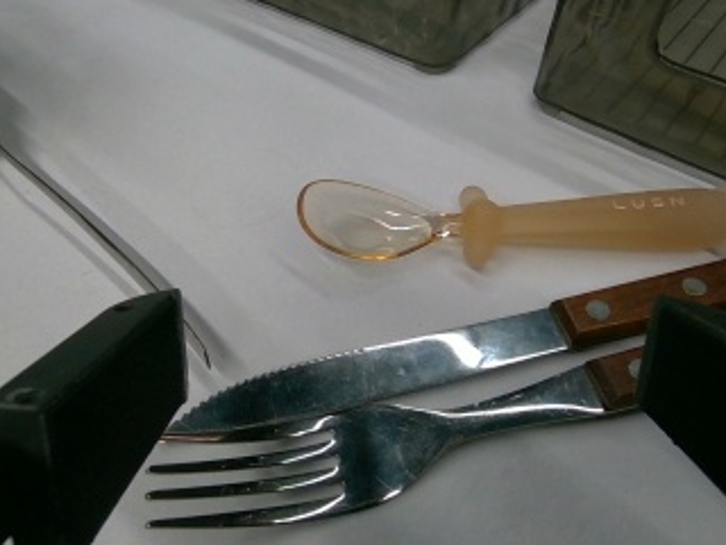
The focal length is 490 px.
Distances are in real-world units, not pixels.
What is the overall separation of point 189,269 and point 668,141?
16.4cm

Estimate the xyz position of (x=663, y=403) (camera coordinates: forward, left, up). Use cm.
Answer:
(8.2, -5.0, -2.2)

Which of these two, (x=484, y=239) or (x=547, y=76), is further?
(x=547, y=76)

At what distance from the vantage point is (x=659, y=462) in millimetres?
113

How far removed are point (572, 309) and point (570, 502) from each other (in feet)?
0.155

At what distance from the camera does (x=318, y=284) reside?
14.8 cm

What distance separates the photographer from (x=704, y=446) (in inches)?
2.97

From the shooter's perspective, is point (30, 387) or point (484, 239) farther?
point (484, 239)

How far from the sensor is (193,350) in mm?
138

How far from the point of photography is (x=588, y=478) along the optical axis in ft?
0.368

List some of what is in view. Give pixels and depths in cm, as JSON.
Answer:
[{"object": "fork", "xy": [334, 453], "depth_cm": 11.8}]

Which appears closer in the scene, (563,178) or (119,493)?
(119,493)

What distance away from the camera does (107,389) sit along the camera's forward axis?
61 millimetres

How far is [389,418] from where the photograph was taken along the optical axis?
120 mm

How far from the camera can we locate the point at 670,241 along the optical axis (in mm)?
146

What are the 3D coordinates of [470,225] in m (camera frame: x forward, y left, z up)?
(0.150, -0.033, 0.014)

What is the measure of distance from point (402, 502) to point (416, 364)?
0.034 m

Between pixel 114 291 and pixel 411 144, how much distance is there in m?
0.114
